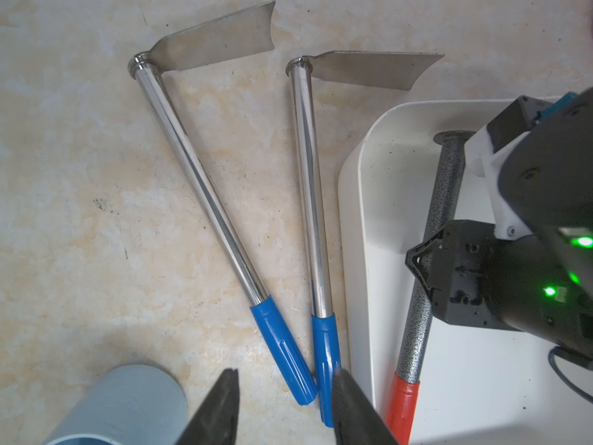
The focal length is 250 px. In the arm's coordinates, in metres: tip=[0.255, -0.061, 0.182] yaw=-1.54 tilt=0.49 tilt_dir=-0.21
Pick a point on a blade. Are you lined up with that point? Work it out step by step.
Blade: pixel (234, 36)
Where the gripper would land: (256, 284)
Gap right in the picture ~ -0.019 m
Gap up in the picture ~ 0.218 m
Picture right, in the arm's axes = (cos(yaw), sin(yaw)) = (cos(-1.54), sin(-1.54)) = (0.031, -1.000)
Picture up, in the arm's axes = (-sin(yaw), cos(yaw)) = (1.000, 0.031)
Move = gap right * picture right + gap up * picture up = -0.019 * (0.031, -1.000) + 0.218 * (1.000, 0.031) = (0.217, 0.026) m
New position = tip + move = (0.255, -0.061) + (0.217, 0.026) = (0.472, -0.035) m
Length of the move = sqrt(0.217**2 + 0.026**2) = 0.219 m
Lined up (within 0.02 m)? 0.219 >= 0.02, so no
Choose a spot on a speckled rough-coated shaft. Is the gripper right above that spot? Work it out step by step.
Speckled rough-coated shaft: pixel (451, 164)
Where the gripper would land: (256, 284)
Gap right in the picture ~ 0.163 m
Gap up in the picture ~ 0.101 m
Picture right, in the arm's axes = (cos(yaw), sin(yaw)) = (cos(-1.54), sin(-1.54)) = (0.031, -1.000)
Picture up, in the arm's axes = (-sin(yaw), cos(yaw)) = (1.000, 0.031)
Move = gap right * picture right + gap up * picture up = 0.163 * (0.031, -1.000) + 0.101 * (1.000, 0.031) = (0.106, -0.160) m
New position = tip + move = (0.255, -0.061) + (0.106, -0.160) = (0.361, -0.221) m
Length of the move = sqrt(0.106**2 + (-0.160)**2) = 0.192 m
Lined up (within 0.02 m)? 0.192 >= 0.02, so no
